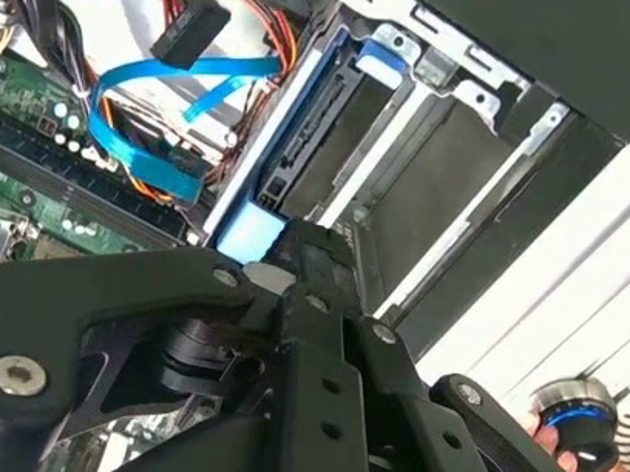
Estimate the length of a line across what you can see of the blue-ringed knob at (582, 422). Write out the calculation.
Real size ≈ 7.4 cm
Edges: (555, 381), (612, 467)
Size in the image = √((612 - 555)² + (467 - 381)²) = 103 px
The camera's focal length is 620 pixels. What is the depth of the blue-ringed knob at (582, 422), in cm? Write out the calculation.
Distance = focal length · real size / size in the image = 620 · 7.4 / 103 = 44.5 cm
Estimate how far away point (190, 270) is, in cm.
11.0
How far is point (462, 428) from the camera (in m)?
0.100
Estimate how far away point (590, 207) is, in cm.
40.4
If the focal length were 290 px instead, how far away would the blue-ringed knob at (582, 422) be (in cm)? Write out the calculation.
Distance = focal length · real size / size in the image = 290 · 7.4 / 103 = 20.8 cm
